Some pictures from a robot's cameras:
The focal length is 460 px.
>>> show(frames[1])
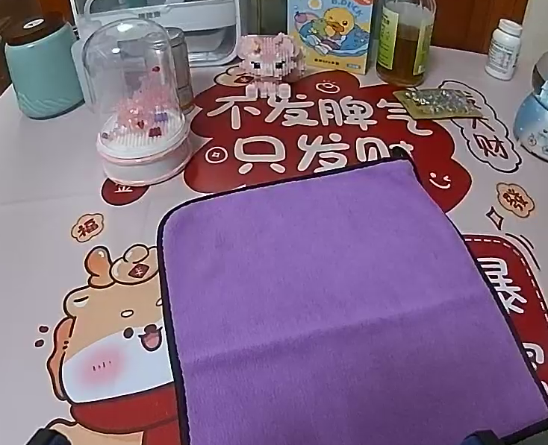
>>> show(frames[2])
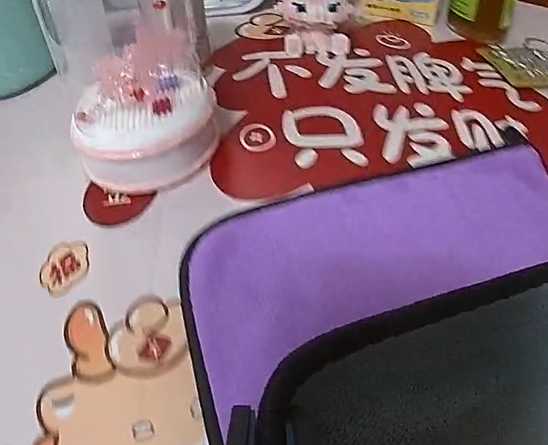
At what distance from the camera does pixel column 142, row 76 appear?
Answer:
28.1 cm.
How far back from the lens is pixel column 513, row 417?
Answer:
14.6 cm.
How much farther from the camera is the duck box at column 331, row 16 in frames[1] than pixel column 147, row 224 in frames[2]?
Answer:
32.4 cm.
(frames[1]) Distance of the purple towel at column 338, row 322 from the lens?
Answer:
36.7 cm.
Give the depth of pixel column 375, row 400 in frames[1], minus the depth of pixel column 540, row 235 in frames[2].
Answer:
4.5 cm.
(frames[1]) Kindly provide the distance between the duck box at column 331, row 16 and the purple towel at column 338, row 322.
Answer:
45.8 cm.
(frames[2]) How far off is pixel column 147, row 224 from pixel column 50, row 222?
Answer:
7.6 cm.
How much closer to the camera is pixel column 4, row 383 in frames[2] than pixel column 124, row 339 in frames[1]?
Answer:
13.6 cm.
